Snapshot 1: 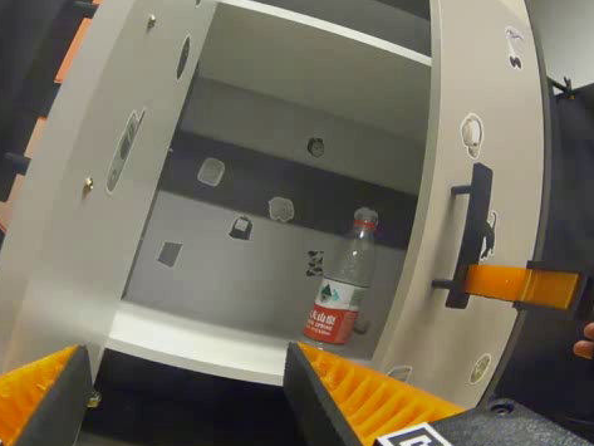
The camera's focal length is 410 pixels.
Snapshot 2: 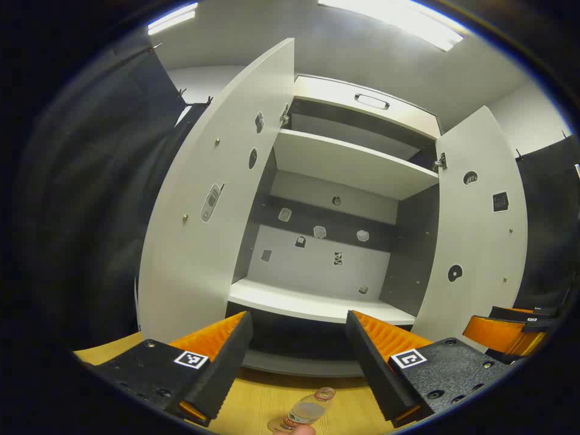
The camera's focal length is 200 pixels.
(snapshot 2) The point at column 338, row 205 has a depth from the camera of 671 millimetres.
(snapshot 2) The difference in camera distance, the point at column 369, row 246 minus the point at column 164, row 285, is 498 millimetres.
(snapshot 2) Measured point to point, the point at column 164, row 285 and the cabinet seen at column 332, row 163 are 542 millimetres apart.
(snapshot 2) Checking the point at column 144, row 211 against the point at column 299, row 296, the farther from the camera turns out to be the point at column 144, row 211.
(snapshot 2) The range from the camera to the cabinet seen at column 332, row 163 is 552 millimetres.
